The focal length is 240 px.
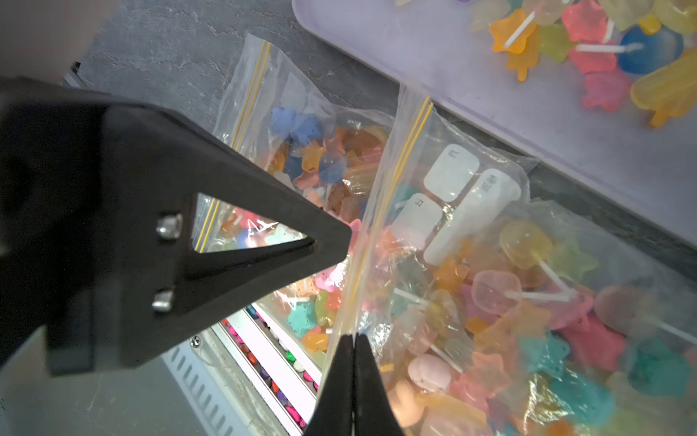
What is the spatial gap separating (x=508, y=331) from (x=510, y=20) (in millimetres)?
156

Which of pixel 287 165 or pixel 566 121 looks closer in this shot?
pixel 566 121

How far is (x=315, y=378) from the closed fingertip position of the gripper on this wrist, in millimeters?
114

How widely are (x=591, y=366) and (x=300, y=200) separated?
147 mm

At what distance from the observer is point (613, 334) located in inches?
4.41

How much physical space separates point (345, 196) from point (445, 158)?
6.2 centimetres

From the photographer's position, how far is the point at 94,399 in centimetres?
28.5

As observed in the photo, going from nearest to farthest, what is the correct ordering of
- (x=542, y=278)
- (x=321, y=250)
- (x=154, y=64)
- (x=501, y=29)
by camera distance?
(x=321, y=250), (x=542, y=278), (x=501, y=29), (x=154, y=64)

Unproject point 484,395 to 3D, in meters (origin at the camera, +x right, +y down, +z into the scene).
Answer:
(0.067, 0.084, 0.121)

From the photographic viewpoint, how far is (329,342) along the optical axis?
6.19 inches

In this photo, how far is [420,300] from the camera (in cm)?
13.1

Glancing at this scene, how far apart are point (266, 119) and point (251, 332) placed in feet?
0.543

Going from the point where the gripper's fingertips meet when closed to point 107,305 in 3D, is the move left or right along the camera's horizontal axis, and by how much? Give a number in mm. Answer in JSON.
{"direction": "left", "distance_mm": 53}

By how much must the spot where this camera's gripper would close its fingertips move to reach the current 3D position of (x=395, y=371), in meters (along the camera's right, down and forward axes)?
(0.025, 0.030, 0.038)

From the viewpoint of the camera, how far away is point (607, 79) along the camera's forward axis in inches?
4.81

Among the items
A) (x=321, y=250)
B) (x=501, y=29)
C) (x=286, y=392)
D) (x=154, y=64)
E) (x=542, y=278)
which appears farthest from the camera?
(x=154, y=64)

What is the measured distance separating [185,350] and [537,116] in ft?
1.088

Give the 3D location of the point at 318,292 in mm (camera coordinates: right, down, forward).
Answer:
(-20, 49, 162)

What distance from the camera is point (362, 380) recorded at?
0.230ft

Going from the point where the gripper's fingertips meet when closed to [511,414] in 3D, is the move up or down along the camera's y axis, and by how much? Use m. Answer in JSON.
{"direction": "down", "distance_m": 0.040}

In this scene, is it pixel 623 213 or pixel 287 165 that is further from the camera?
pixel 287 165

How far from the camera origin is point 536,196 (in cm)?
13.7

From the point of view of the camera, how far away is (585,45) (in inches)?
4.83

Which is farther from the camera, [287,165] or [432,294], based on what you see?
[287,165]

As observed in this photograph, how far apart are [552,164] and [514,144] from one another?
2.2 centimetres

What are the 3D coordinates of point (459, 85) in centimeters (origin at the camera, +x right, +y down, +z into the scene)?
(7.0, -7.5, 15.4)

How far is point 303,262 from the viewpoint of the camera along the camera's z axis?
9.4 cm
